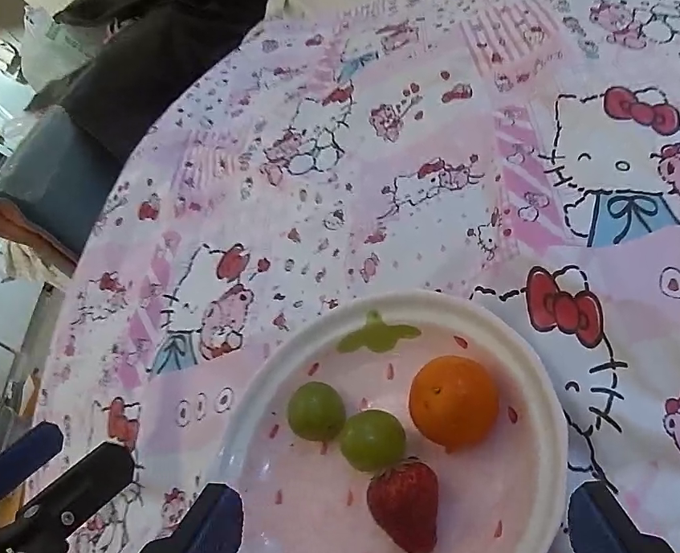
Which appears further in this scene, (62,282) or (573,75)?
(62,282)

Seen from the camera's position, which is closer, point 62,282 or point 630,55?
point 630,55

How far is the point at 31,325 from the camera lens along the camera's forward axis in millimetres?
2308

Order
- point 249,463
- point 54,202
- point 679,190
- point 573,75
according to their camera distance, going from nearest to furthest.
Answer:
1. point 679,190
2. point 249,463
3. point 573,75
4. point 54,202

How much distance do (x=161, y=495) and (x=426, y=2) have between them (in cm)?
60.0

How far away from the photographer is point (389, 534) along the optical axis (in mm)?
204

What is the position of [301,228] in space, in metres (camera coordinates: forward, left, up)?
(0.378, 0.030, 0.037)

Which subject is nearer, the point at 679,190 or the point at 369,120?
the point at 679,190

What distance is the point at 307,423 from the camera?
262 millimetres

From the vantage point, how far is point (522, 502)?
186 millimetres

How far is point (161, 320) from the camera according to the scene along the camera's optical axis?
1.327 ft

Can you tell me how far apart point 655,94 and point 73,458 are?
526mm

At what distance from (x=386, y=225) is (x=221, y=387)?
15.4 cm

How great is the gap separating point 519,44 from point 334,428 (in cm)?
33.8

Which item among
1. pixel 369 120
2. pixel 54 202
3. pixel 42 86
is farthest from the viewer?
pixel 42 86

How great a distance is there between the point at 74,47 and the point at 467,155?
1.039m

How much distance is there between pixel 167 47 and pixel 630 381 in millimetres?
926

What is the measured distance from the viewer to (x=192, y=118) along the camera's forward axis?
563 mm

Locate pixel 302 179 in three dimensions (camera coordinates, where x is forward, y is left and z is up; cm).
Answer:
(42.1, 3.3, 8.3)

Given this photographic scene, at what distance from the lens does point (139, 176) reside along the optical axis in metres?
0.511

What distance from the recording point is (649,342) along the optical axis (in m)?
0.185

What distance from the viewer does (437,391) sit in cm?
21.3

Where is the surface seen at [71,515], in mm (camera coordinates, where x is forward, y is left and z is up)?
(139, 96, -77)
